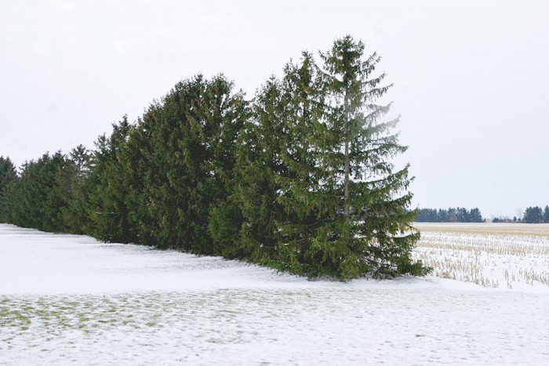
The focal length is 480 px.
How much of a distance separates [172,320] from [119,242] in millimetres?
31365

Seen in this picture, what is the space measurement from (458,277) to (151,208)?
1827cm

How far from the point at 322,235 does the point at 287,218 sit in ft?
11.9

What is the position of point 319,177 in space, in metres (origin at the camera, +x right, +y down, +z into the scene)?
(1.60, -0.19, 16.95)

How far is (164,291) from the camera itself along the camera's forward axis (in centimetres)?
1333

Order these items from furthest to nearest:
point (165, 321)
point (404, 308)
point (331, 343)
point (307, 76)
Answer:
point (307, 76) > point (404, 308) > point (165, 321) > point (331, 343)

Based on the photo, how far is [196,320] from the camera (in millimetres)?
8984

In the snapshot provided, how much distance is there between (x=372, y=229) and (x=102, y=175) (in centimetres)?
3121

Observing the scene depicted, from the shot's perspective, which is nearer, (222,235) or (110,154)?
(222,235)

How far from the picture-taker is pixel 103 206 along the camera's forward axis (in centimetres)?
3831

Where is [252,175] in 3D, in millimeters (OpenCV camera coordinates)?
(-947, -332, 20281)

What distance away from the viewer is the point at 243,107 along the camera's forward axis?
84.6 ft

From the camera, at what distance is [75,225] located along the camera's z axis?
50281 mm

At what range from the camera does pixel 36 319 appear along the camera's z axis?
357 inches

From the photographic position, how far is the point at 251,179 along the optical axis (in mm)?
20203

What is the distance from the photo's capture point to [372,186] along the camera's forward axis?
1605 cm

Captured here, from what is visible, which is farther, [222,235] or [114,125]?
[114,125]

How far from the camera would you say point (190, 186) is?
26.8 metres

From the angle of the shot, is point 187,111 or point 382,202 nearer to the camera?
point 382,202

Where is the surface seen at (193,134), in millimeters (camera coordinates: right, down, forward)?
(-4439, -2659, 26188)

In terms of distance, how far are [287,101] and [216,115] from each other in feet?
22.6

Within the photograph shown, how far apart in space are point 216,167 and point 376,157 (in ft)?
31.7

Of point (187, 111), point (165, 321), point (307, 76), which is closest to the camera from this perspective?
point (165, 321)
